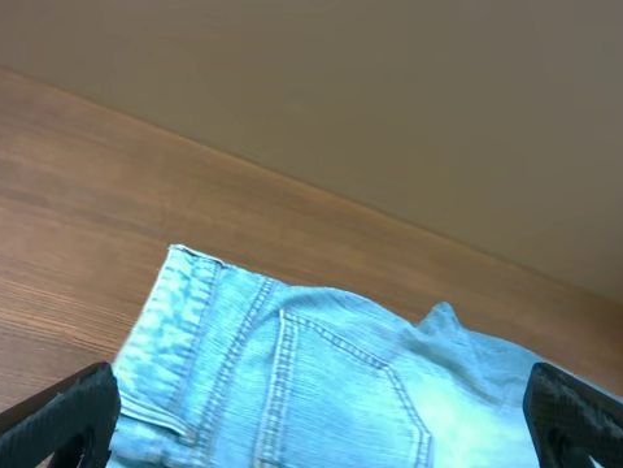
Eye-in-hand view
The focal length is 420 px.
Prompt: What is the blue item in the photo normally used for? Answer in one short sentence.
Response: It is normally worn as clothing.

Prompt: Depth check: which is nearer the camera, the spot at [175, 199] or the spot at [322, 83]?
Response: The spot at [175, 199].

Prompt: Depth reading at the spot at [501, 173]? A rough figure will do.
Response: Roughly 60 centimeters.

Prompt: What is the distance between the camera and the spot at [338, 377]? A rough figure will do.
Response: Roughly 33 centimeters.

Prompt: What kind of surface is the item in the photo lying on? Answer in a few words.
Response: A brown wood-grain surface

Prompt: In this picture, how far from the camera is the spot at [327, 204]? A rough figure will do.
Response: Roughly 59 centimeters.

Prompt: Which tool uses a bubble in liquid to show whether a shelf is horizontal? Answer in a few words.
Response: A spirit level

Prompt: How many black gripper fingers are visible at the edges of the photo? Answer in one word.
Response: Two

